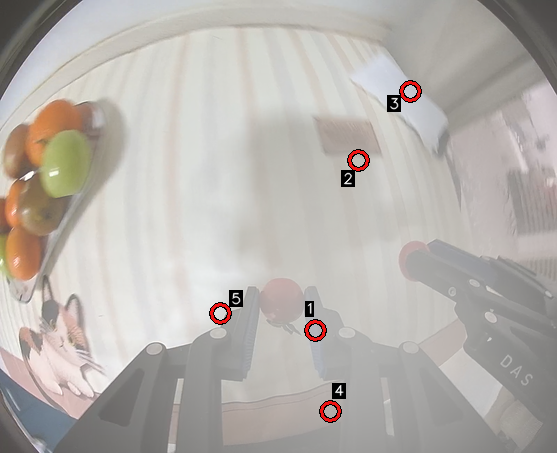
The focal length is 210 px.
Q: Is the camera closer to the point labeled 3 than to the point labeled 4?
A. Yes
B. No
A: B
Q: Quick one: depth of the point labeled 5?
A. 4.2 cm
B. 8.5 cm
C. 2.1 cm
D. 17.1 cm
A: D
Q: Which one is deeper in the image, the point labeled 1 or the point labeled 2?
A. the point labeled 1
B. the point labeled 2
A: B
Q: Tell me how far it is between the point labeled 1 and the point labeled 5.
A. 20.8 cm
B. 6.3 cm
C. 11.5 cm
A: C
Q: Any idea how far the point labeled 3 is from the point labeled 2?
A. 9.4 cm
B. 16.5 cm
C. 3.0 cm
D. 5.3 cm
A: B
